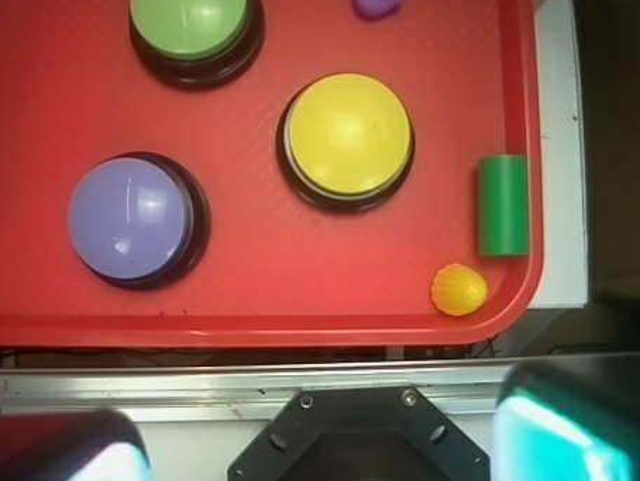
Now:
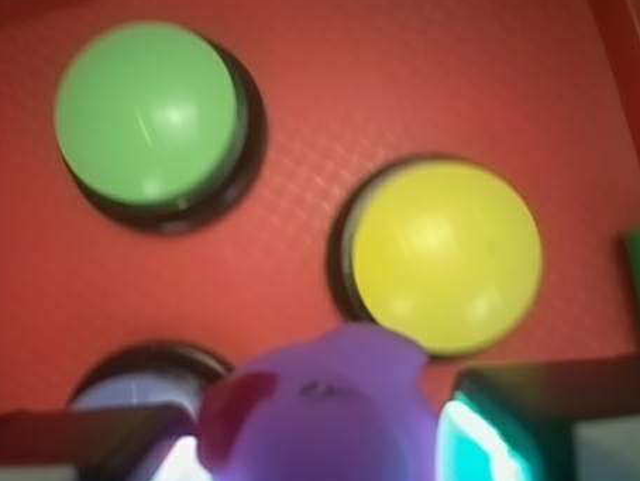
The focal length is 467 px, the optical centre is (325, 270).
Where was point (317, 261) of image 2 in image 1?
[273, 130]
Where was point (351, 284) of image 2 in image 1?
[287, 140]
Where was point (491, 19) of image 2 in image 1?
[428, 4]
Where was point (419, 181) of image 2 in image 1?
[343, 81]
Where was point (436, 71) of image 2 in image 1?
[382, 29]
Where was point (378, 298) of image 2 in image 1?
[298, 146]
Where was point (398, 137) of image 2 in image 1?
[346, 64]
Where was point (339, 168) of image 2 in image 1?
[302, 73]
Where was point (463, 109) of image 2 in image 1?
[393, 57]
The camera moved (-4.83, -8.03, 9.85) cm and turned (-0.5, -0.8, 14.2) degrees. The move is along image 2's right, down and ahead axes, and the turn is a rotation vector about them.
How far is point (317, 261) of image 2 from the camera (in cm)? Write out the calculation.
Match in image 1: (273, 130)
Lens distortion: small
With the camera's turn undone = (273, 130) rotated by (0.5, 0.8, -14.2) degrees = (246, 142)
Shift in y = 142 - 261 = -119 px
Pixels from centre = 142 - 270 = -128 px
Depth = (focal length * move down - pixels from centre * move ahead) / shift = (467 * (-8.03) - (-128) * 9.85) / (-119) = (-3750.01 - (-1260.8)) / (-119) = -2489.21 / (-119) = 20.9 cm
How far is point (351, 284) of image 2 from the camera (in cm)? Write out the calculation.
Match in image 1: (287, 140)
Lens distortion: small
With the camera's turn undone = (287, 140) rotated by (0.5, 0.8, -14.2) degrees = (262, 148)
Shift in y = 148 - 284 = -136 px
Pixels from centre = 148 - 270 = -122 px
Depth = (focal length * move down - pixels from centre * move ahead) / shift = (467 * (-8.03) - (-122) * 9.85) / (-136) = (-3750.01 - (-1201.7)) / (-136) = -2548.31 / (-136) = 18.7 cm
